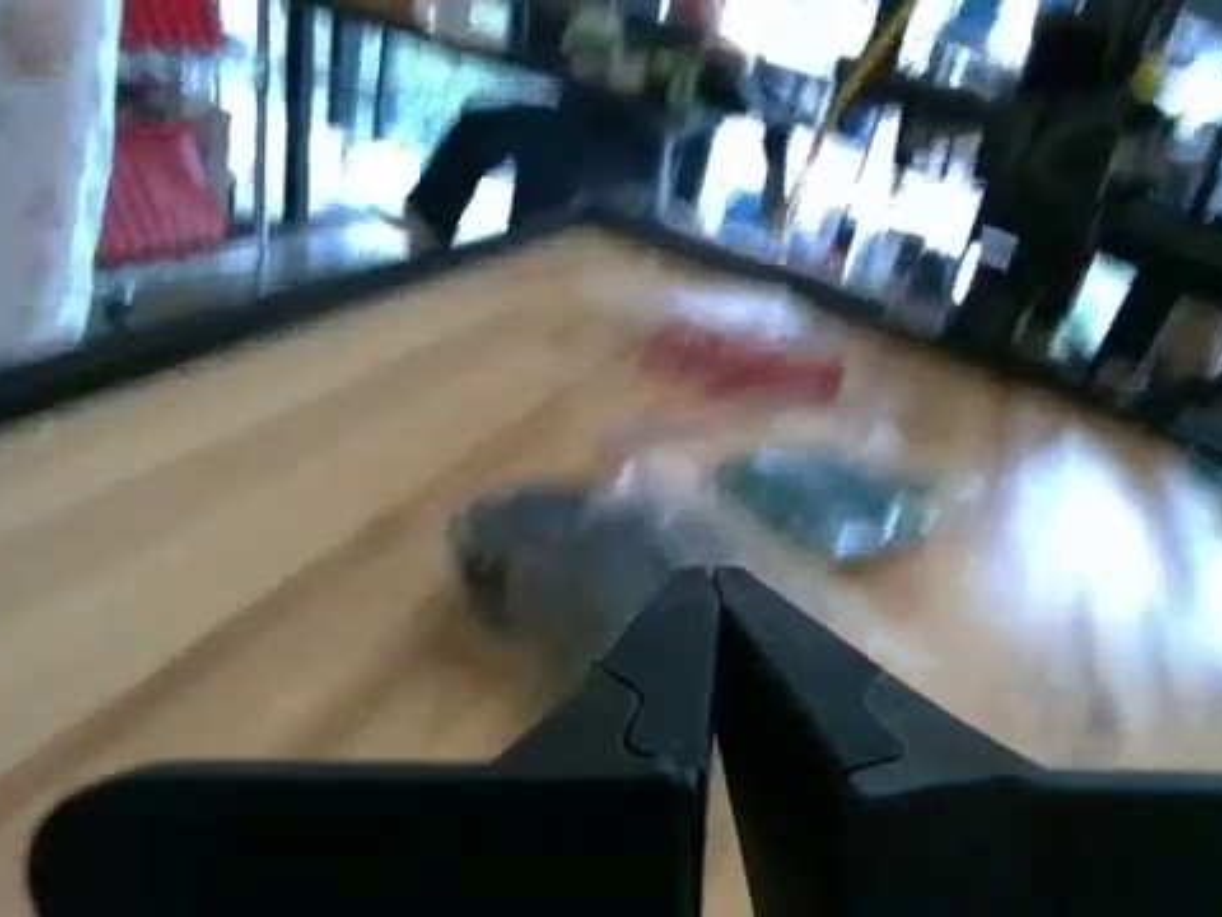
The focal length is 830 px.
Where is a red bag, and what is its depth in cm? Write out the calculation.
Position in the image: (161, 212)
Edges: (162, 123), (162, 255)
Size in the image = 255 - 123 = 132 px
True size: about 25.0 cm
Depth = focal length * true size / size in the image = 830 * 25.0 / 132 = 157.2 cm
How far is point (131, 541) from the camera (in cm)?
29.8
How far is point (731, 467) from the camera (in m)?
0.44
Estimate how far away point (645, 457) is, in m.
0.43
